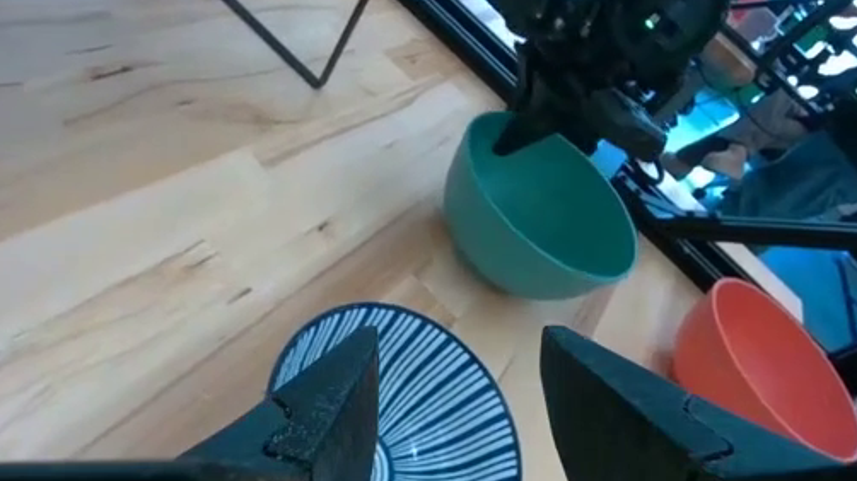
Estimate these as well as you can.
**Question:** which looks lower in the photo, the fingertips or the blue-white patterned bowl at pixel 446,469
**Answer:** the blue-white patterned bowl at pixel 446,469

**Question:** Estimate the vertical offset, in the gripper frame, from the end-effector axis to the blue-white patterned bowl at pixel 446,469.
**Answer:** 0.13 m down

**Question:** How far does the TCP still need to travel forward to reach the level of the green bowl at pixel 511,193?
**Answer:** around 0.35 m

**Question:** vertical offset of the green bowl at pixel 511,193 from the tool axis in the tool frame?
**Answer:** 0.05 m down

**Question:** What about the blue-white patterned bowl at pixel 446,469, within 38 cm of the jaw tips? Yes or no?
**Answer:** yes

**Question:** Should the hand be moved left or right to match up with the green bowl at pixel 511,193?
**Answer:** right

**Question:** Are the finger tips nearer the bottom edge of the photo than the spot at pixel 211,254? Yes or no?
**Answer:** yes

